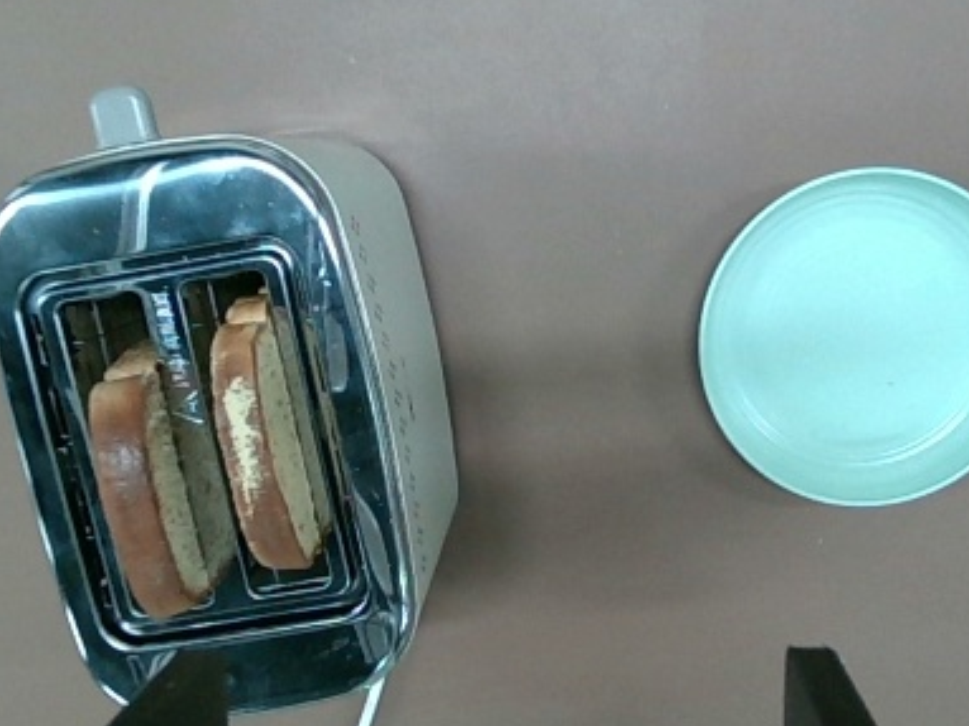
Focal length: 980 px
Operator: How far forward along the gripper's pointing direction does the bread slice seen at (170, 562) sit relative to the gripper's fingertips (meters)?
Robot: 0.213
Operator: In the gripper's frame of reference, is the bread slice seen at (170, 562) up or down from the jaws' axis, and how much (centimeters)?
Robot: 5.9 down
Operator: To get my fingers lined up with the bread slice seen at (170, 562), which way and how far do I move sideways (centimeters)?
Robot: 14.6 to the left
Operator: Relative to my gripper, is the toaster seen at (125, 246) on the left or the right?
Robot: left
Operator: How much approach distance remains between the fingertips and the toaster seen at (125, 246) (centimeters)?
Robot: 23.4
